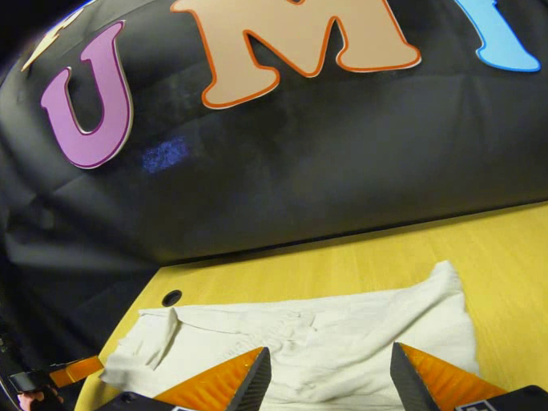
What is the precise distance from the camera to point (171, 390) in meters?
0.08

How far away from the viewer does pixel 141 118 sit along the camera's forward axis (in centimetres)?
40.0

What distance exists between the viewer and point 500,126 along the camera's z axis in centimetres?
30.8

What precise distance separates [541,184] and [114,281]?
1.21 metres

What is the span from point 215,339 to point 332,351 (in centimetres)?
27.1

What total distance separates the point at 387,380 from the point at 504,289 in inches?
9.42

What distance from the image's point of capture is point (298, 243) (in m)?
0.58

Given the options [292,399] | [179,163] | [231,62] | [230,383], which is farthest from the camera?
[179,163]

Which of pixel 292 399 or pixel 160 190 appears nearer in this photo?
pixel 292 399

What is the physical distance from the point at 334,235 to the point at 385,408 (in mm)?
412

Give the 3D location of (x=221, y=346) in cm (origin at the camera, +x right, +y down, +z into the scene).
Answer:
(-10.8, 27.8, 39.0)

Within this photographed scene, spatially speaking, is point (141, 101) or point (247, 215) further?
point (247, 215)

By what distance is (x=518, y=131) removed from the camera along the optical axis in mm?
297

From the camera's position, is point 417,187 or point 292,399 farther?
point 417,187

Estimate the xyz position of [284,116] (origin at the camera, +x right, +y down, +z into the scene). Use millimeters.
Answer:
(11, -161, 387)

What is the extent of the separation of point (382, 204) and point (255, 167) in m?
0.24

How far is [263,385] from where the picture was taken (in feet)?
0.36

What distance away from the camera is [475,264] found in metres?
0.31

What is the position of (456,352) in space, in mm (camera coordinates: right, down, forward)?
(175, 160, 164)

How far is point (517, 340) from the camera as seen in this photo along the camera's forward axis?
0.517 feet

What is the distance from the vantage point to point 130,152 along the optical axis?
0.44 metres

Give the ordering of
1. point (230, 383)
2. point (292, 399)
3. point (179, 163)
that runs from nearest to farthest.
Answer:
point (230, 383) < point (292, 399) < point (179, 163)

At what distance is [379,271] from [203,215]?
0.37 meters
